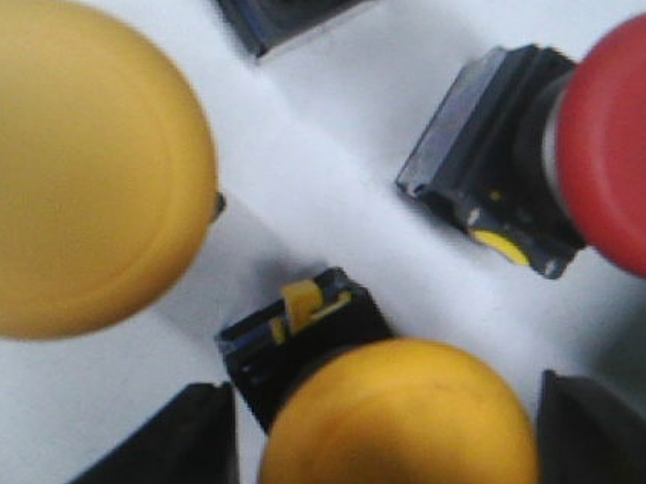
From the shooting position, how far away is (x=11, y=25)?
0.08m

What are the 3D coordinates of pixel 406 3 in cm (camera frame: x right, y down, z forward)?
(1.9, -5.4, 16.9)

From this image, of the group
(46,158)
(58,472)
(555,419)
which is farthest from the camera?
(58,472)

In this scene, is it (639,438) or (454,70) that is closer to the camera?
(639,438)

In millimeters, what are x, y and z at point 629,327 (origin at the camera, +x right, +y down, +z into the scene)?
(78, 22, 186)

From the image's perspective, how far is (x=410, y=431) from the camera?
9.5 centimetres

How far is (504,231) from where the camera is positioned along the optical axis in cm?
13.5

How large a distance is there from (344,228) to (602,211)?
0.08 metres

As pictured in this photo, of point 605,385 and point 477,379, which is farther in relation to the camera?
point 605,385

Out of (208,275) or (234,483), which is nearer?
(234,483)

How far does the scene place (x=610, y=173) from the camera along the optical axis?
98mm

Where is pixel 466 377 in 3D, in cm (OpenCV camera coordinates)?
(1.9, 1.8, 9.7)

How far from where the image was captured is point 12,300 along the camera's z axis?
0.09 m

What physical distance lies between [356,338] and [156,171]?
0.197 ft

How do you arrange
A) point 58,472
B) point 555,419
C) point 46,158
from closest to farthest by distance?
point 46,158, point 555,419, point 58,472

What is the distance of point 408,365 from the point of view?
96 mm

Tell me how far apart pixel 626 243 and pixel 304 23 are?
6.8 cm

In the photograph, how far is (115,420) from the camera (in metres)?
0.16

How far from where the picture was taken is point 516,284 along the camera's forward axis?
0.588 ft

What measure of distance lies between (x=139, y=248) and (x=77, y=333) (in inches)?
0.49

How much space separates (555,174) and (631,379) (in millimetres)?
102

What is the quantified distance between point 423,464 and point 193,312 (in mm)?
81

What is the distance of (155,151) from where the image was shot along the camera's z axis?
8.6 centimetres
